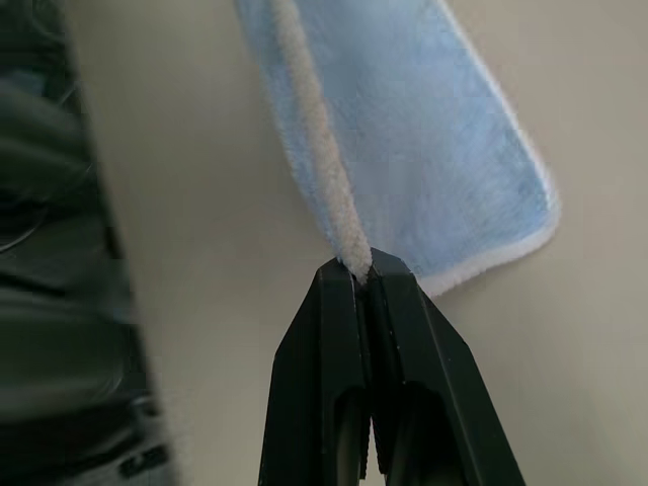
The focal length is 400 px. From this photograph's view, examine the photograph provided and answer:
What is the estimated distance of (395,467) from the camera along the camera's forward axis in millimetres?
65

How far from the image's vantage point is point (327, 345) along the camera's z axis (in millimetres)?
63

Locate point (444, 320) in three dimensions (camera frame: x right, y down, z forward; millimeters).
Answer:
(22, 14, 70)

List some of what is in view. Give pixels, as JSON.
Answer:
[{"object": "edging", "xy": [324, 163]}]

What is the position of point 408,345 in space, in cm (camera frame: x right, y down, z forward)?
(1.4, 1.6, 6.2)

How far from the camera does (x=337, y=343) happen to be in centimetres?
6.3

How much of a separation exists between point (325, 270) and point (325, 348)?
0.021 meters

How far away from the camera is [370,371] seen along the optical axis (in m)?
0.064

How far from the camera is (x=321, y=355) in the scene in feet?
0.201

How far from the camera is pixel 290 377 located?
0.202 ft

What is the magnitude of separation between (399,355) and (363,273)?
2.2 cm

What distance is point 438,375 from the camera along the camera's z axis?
5.9 centimetres

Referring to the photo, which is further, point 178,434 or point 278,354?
point 178,434

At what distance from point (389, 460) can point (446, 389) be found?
0.018m

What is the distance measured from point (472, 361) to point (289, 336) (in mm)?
30

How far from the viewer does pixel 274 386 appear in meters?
0.061

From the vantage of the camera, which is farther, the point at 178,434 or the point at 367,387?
the point at 178,434
